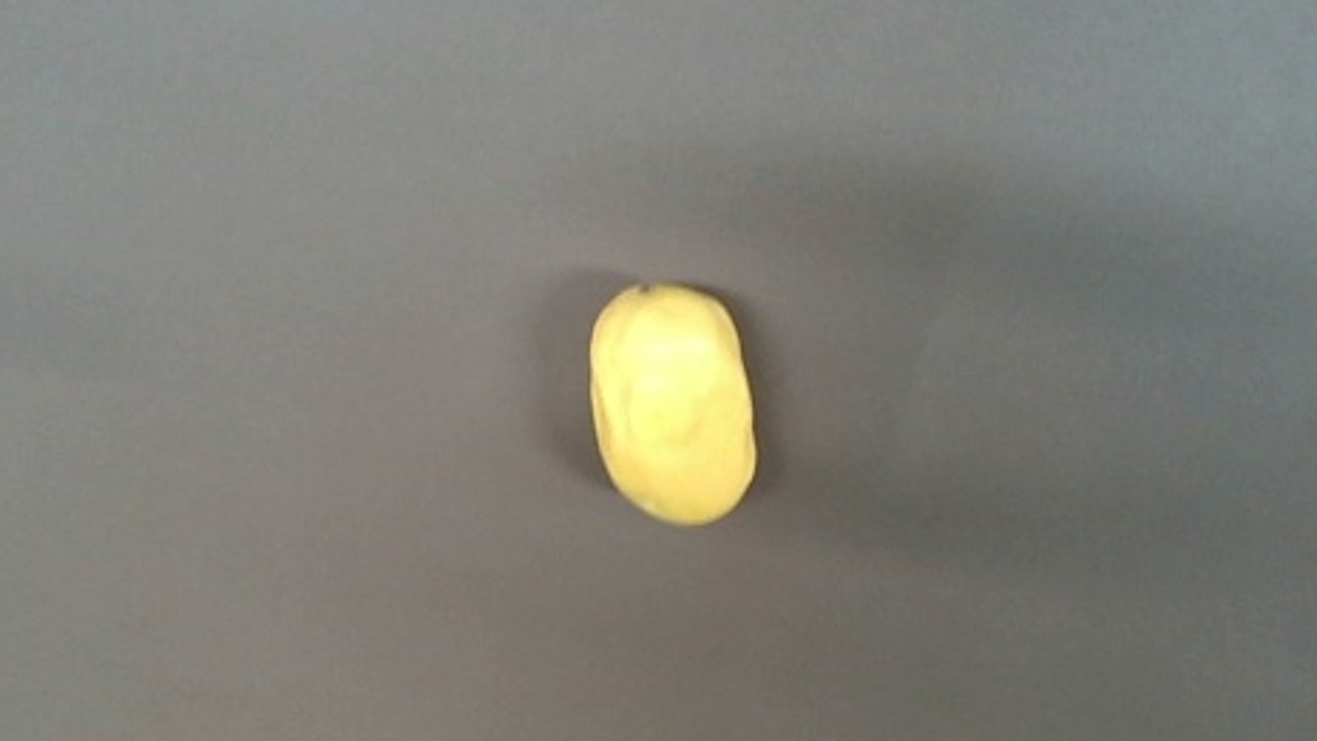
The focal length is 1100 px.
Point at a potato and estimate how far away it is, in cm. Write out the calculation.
Location: (674, 401)
Edges: (659, 284), (686, 527)
Span in the image = √((686 - 659)² + (527 - 284)²) = 244 px
Actual span ≈ 8.4 cm
Distance from the camera = focal length × actual span / span in the image = 1100 × 8.4 / 244 = 37.9 cm
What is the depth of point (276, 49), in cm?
37.3
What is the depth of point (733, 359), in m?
0.359
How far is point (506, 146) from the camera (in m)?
0.382
